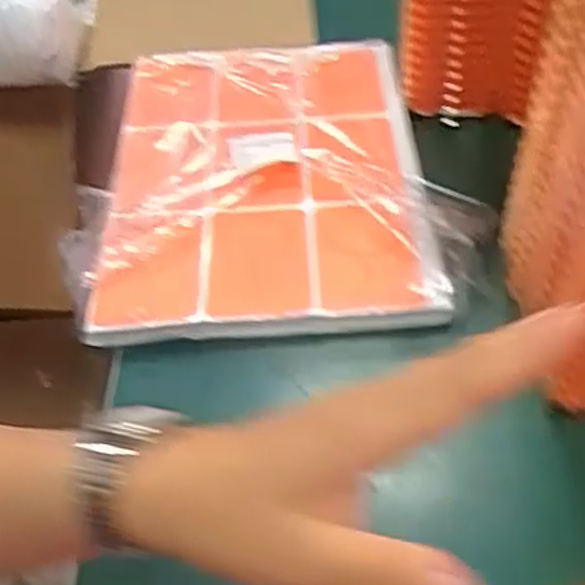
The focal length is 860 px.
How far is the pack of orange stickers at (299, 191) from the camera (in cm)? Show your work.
Edges: (65, 236), (483, 234)
True span ~ 32.5 cm
Apparent span = sqrt((483 - 65)**2 + (236 - 234)**2) = 418 px
Depth = focal length * true span / apparent span = 860 * 32.5 / 418 = 66.9 cm
